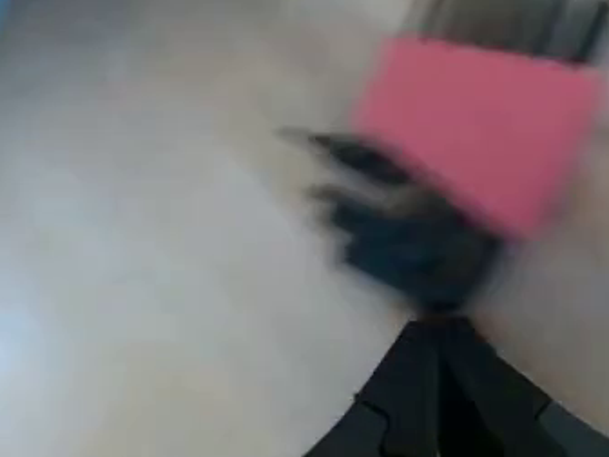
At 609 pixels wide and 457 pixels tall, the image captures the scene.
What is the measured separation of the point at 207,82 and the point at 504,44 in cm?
5.9

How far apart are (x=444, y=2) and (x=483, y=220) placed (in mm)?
40

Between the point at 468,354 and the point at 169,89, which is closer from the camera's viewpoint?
the point at 468,354

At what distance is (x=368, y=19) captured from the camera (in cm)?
10.9

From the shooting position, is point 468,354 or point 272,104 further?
point 272,104

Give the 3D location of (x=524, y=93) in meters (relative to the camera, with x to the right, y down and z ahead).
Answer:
(0.034, -0.021, 0.088)

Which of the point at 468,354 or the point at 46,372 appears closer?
the point at 468,354

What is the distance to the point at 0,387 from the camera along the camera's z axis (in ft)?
0.493

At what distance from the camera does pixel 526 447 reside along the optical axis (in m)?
0.061

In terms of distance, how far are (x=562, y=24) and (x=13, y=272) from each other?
130 millimetres

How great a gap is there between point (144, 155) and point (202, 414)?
0.057 m

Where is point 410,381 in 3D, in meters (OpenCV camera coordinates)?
(0.015, 0.021, 0.079)

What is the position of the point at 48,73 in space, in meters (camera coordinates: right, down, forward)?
(-0.055, -0.033, 0.138)

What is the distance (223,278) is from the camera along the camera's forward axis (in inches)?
4.92

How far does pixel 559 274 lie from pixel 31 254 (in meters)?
0.116

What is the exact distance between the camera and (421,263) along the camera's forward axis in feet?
0.336

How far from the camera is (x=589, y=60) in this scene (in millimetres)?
95

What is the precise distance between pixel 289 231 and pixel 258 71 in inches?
1.25

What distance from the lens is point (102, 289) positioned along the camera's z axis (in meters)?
0.137

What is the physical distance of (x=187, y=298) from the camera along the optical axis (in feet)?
0.422

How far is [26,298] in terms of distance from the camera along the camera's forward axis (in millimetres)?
145
